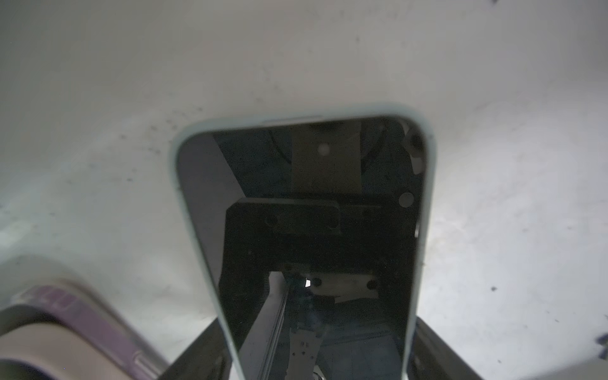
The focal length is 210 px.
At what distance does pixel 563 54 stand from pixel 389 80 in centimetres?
5.0

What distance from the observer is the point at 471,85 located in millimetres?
64

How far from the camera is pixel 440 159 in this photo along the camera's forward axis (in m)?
0.072

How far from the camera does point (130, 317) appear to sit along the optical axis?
0.316 ft

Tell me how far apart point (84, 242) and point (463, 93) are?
142mm

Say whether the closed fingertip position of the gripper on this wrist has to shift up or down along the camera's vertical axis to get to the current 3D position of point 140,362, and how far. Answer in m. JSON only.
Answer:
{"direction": "down", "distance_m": 0.022}

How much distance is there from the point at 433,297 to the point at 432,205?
44mm

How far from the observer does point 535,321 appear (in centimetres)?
10.3

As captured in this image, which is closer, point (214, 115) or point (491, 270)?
point (214, 115)

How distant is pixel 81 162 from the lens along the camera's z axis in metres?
0.070

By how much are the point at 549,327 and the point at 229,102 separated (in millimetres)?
172

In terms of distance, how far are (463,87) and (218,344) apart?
0.114 m

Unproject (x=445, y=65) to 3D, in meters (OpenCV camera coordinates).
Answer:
(0.039, -0.037, 0.062)

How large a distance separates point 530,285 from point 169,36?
159 millimetres

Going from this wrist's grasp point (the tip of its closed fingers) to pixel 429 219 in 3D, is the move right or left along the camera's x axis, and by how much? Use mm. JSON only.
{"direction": "right", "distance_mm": 44}

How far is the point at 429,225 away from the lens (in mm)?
81

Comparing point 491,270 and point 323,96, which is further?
point 491,270

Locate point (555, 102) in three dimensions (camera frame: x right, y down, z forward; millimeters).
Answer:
(76, -29, 66)

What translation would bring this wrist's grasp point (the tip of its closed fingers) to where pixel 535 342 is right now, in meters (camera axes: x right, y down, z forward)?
(0.115, 0.018, 0.013)

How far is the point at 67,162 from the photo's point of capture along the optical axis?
0.070m

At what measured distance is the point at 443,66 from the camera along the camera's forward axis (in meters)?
0.062

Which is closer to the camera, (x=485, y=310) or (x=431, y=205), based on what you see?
(x=431, y=205)

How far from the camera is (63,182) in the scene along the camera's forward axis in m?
0.072

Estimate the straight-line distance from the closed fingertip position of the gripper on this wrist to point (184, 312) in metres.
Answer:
0.058

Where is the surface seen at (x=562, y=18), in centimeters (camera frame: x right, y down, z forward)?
(6.8, -4.7, 5.8)
